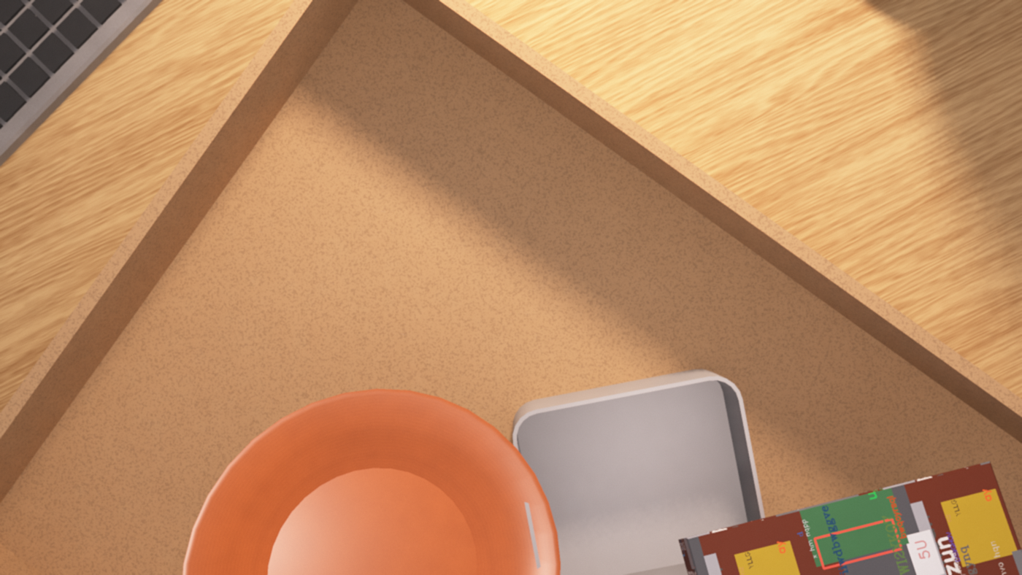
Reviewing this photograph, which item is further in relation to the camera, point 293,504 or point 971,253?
point 971,253

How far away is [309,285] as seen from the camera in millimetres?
618

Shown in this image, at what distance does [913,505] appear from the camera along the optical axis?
54.0 cm

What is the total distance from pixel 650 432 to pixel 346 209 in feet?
0.703

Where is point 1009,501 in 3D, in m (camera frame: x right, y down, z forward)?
(0.285, 0.122, 0.619)

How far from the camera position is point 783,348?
2.029 feet

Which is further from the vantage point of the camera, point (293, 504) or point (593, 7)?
point (593, 7)

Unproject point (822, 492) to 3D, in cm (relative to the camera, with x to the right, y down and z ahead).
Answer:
(17.8, 11.7, 61.9)

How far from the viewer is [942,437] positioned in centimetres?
61.9

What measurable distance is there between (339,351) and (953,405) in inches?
13.84

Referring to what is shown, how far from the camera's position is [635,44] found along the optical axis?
620 mm

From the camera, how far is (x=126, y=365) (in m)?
0.618

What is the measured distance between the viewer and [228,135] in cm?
56.3

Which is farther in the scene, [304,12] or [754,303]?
[754,303]

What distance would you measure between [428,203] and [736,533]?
0.806 ft

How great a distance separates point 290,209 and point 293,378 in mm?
96

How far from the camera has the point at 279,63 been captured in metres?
0.562

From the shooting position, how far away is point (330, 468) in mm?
553

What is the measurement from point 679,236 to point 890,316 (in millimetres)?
127

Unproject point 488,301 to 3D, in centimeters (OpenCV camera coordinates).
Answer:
(-1.3, 0.8, 61.8)

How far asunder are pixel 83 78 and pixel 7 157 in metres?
0.062
